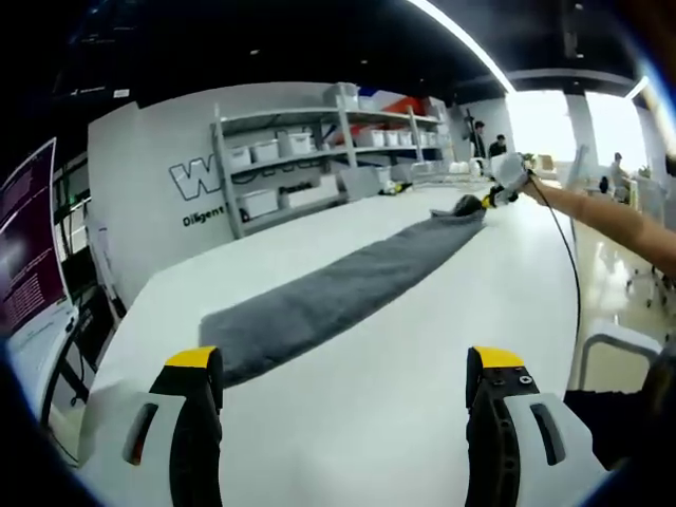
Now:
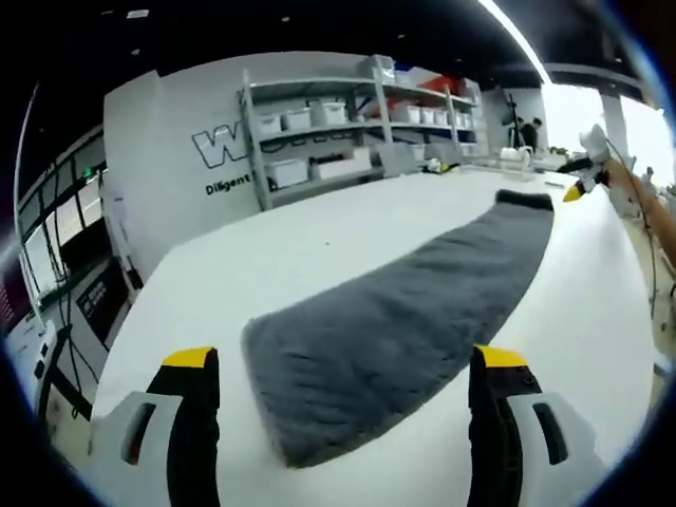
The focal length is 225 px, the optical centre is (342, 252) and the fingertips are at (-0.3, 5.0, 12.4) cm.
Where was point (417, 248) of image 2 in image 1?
[335, 260]
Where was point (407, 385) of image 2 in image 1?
[289, 354]
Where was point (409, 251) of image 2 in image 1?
[328, 264]
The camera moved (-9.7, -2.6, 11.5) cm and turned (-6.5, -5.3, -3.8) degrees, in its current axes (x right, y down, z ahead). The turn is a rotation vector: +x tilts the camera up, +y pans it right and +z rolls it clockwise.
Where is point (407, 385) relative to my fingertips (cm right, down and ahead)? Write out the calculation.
Same point in image 1: (289, 354)
Lens distortion: too large to triangulate
Depth by eye ≈ 14.5 cm
Right of the camera ≈ 4.9 cm
Down from the camera ≈ 10.1 cm
From the fingertips = (right, down, depth) - fingertips = (4.9, 10.1, 14.5) - (-0.3, 5.0, 12.4) = (5.2, 5.1, 2.1) cm
Between the fingers? no
